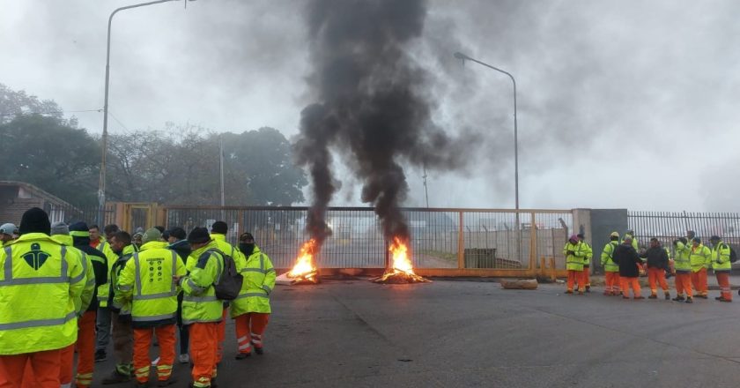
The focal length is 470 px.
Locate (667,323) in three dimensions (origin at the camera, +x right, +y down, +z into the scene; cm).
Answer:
(470, 204, 742)

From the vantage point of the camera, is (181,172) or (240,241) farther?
(181,172)

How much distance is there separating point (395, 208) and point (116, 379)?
33.0 ft

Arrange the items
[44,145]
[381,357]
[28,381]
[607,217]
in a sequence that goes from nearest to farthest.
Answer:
[28,381] < [381,357] < [607,217] < [44,145]

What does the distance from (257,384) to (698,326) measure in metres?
6.65

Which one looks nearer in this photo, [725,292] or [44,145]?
[725,292]

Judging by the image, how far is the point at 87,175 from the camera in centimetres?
3050

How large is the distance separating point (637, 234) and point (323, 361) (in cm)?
1408

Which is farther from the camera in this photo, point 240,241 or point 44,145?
point 44,145

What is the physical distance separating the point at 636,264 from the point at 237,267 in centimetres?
933

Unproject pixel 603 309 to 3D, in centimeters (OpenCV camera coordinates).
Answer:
(433, 215, 873)

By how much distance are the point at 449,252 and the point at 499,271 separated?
5.35ft

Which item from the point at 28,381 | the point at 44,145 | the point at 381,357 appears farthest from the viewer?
the point at 44,145

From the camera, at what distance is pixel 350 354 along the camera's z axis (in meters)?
5.32

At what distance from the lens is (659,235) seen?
628 inches

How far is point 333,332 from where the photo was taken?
21.3 ft

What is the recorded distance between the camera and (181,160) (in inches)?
1330

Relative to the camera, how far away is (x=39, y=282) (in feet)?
9.91

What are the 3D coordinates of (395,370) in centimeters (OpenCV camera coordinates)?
(26, 177, 469)

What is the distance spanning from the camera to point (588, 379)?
445 cm

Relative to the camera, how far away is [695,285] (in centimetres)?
1139

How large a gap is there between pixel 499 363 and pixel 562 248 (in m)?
11.0

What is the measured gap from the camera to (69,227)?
4.86 m
